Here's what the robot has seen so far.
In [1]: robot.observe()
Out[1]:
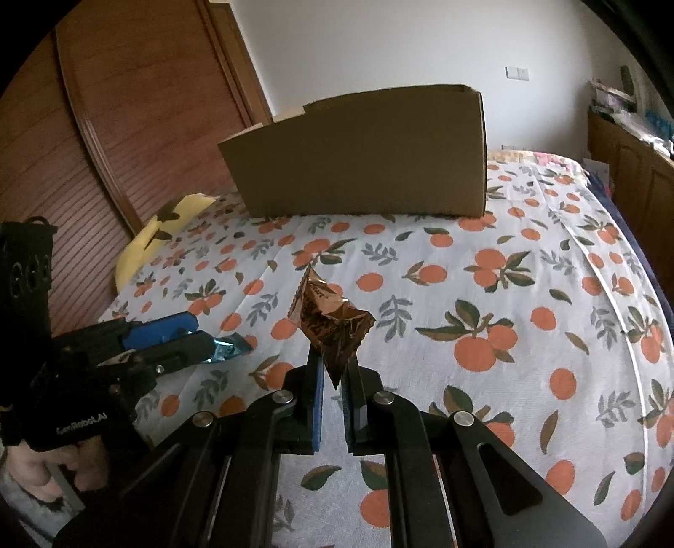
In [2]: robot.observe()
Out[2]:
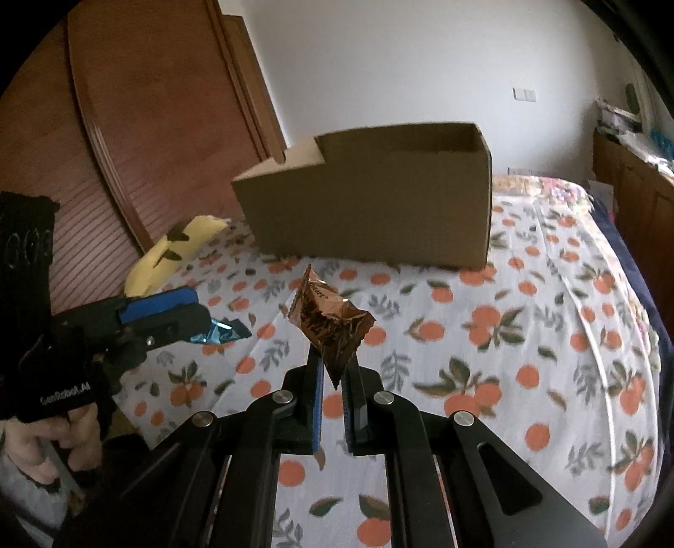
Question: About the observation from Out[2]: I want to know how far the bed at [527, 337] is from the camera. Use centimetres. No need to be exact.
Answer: 16cm

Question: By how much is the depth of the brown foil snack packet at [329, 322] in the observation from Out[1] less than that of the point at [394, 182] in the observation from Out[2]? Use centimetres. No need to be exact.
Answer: 11cm

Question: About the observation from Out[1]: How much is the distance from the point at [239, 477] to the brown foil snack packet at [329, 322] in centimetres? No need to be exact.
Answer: 7cm

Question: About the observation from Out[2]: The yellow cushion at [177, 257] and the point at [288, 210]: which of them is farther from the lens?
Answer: the yellow cushion at [177, 257]

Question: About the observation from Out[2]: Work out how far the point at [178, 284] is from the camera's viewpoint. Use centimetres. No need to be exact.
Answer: 39cm

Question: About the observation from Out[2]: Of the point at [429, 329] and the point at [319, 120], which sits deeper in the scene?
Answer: the point at [319, 120]

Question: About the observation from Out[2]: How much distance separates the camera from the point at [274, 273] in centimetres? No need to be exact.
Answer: 33cm

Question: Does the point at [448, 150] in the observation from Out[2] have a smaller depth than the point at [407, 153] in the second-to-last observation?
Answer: no

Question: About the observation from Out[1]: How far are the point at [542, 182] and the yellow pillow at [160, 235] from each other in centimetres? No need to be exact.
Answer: 82cm

